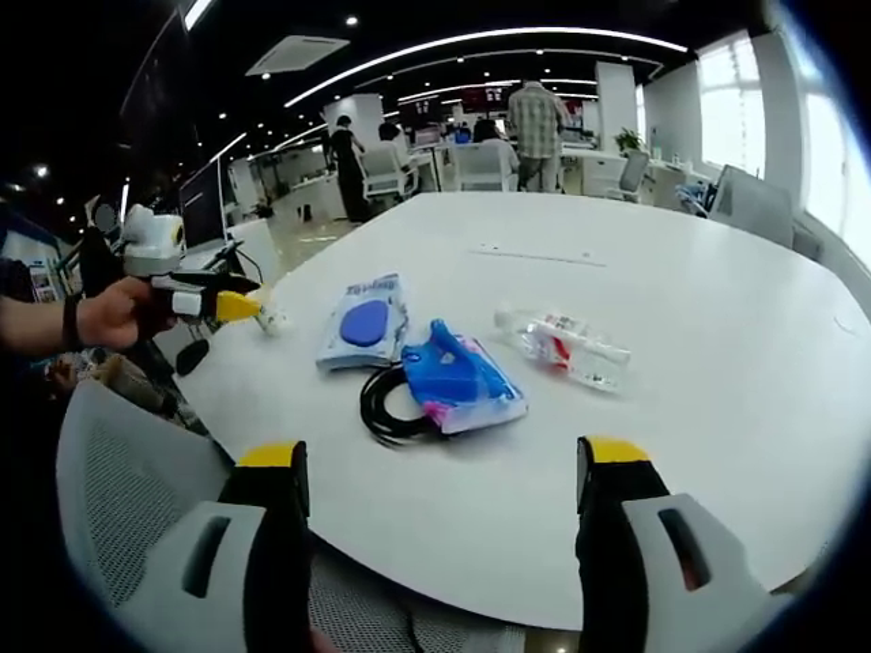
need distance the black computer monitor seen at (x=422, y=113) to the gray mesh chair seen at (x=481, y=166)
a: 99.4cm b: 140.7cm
b
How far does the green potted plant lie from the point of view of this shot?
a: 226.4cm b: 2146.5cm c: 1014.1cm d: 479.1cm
a
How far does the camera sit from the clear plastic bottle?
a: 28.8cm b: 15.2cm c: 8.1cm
a
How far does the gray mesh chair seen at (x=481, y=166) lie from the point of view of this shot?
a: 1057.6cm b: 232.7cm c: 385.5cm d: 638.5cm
b
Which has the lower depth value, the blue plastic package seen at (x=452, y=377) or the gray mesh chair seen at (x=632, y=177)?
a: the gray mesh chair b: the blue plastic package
b
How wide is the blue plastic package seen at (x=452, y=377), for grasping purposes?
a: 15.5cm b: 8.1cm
b
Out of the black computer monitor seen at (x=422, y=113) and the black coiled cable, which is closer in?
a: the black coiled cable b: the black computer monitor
a
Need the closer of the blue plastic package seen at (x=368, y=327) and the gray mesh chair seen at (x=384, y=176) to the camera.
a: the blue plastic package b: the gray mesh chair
a
